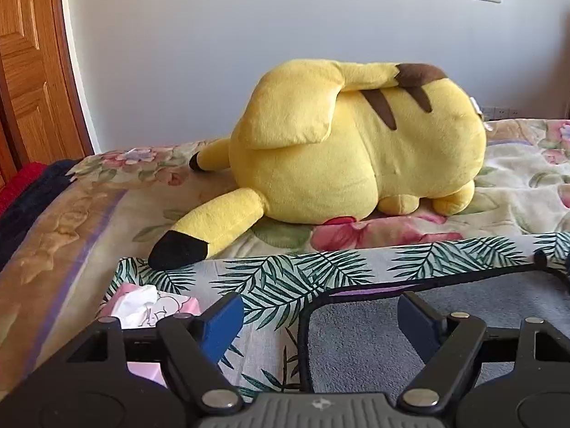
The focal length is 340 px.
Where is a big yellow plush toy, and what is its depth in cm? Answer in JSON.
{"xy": [328, 140], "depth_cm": 42.8}
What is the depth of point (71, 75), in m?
1.177
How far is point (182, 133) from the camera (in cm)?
146.8
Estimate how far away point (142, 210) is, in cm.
51.2
